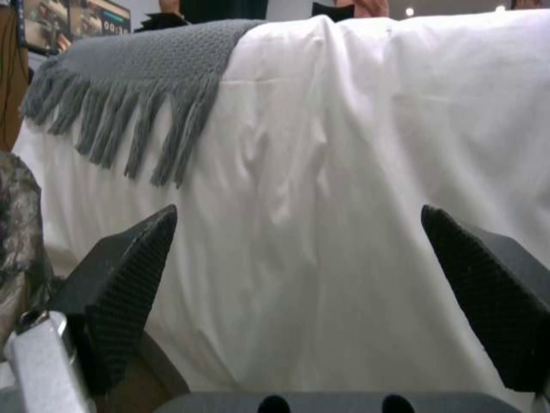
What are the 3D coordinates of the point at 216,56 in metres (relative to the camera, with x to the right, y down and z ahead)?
(-0.064, -0.125, 0.307)

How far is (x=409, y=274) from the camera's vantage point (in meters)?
0.195

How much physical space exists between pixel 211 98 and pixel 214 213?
94 millimetres

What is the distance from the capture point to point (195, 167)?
1.002 ft

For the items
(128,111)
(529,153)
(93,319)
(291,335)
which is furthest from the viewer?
(128,111)

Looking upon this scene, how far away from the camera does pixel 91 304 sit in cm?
6.9

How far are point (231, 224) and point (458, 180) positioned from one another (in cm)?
19.4

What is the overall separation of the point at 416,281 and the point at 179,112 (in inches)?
10.58

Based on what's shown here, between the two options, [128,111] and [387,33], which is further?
[128,111]

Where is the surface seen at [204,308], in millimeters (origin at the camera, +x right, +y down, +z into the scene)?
(-75, 80, 294)

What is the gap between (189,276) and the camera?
30.3 cm

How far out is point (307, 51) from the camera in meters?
0.264

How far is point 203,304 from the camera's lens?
0.295 metres

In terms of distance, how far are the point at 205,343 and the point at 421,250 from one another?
219mm

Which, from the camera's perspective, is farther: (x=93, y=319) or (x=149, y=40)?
(x=149, y=40)

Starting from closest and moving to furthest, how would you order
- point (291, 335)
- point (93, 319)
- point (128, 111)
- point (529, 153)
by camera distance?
1. point (93, 319)
2. point (529, 153)
3. point (291, 335)
4. point (128, 111)

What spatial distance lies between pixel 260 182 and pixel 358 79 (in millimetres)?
110

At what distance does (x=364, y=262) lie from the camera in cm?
21.3

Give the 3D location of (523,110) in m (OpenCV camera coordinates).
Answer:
(0.155, -0.046, 0.173)

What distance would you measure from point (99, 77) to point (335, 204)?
1.207ft

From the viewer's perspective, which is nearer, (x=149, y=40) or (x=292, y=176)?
(x=292, y=176)

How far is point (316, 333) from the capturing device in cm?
23.7

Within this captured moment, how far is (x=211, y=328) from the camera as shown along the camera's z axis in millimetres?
290
